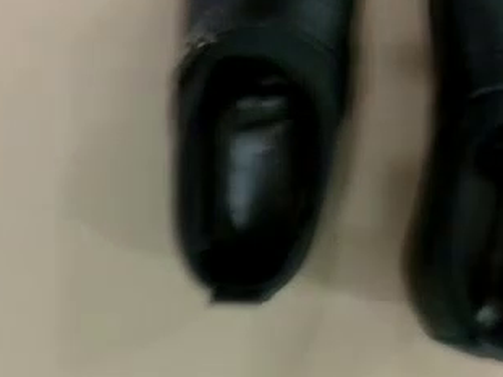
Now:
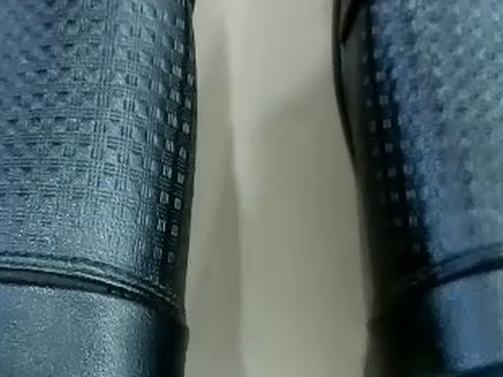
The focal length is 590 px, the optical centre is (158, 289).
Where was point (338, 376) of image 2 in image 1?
[405, 196]
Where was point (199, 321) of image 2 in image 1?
hidden
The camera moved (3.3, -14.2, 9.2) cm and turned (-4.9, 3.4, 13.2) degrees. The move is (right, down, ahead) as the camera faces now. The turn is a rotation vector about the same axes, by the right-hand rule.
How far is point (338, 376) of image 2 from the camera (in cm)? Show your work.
In image 1: (405, 196)
Lens distortion: too large to triangulate
Depth by eye ≈ 22.2 cm
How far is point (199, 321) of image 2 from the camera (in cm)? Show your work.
In image 1: hidden, so can't triangulate
Depth by eye ≈ 21.4 cm
